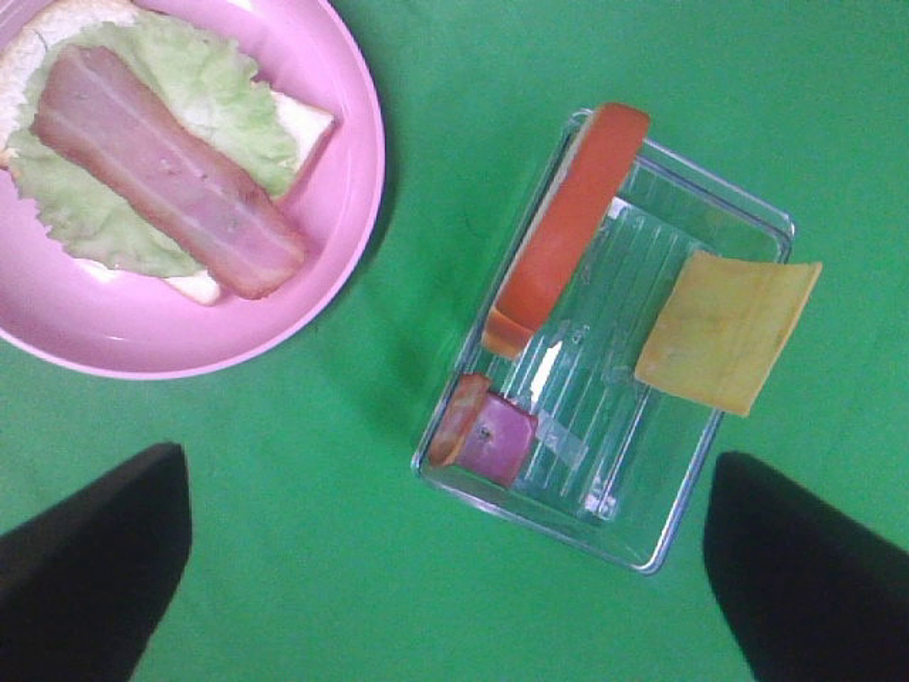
Q: Assume the plate at 124,326 stays where it is. Does the gripper need to move right to align with it?
A: Nope
Q: Toward the plate at 124,326, how far does the lettuce at 196,70 need to go in each camera direction: left/right, up/down, forward/back? Answer in millimeters. No need to be exact.
A: 36 to the left, 117 down, 7 forward
Q: In the wrist camera image, which vertical direction is the bacon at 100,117 from the plate at 124,326? Reply with down or up.
A: up
Q: Right or left — which way should the gripper go to back away from the bacon?
A: right
